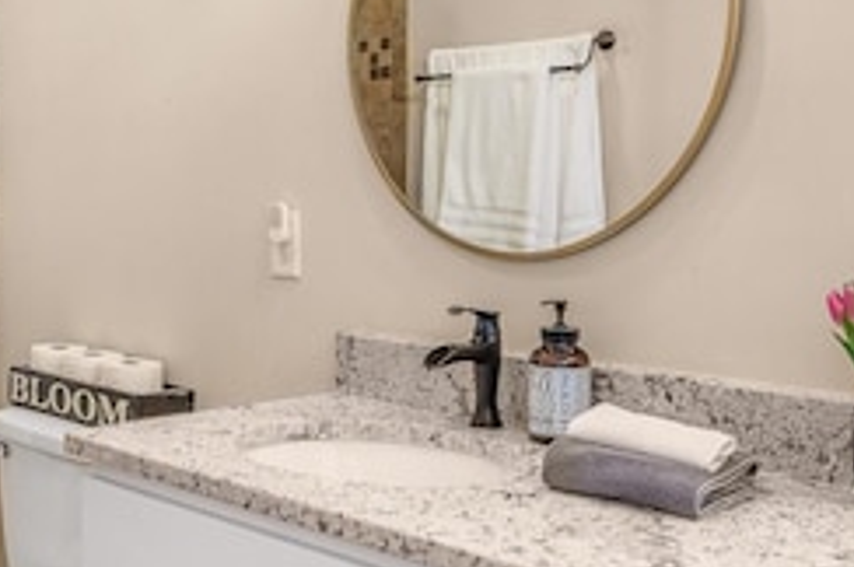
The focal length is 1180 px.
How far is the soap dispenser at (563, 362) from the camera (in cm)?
161.6
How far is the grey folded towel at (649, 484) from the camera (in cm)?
129.1
